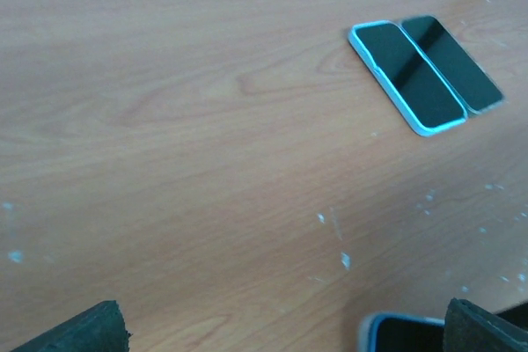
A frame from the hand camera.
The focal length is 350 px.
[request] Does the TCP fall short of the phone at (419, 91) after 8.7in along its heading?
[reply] yes
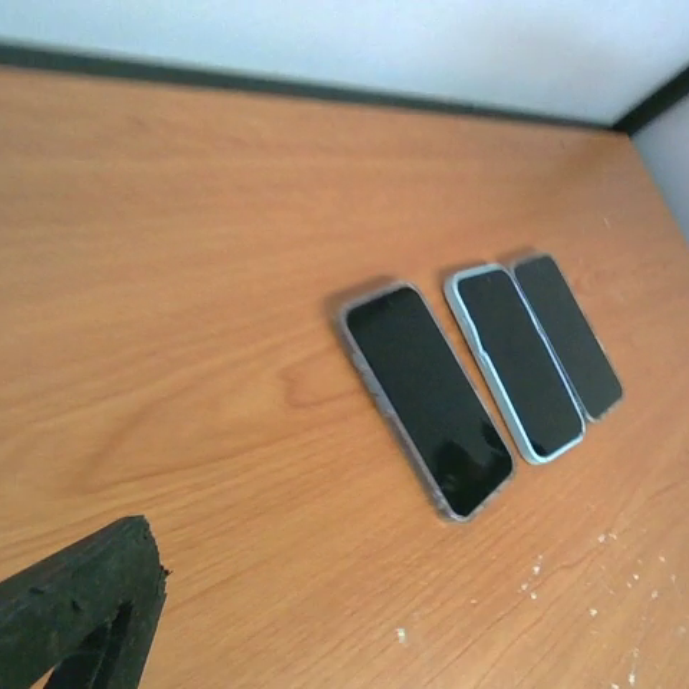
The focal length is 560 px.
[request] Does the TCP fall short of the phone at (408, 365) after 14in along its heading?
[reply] no
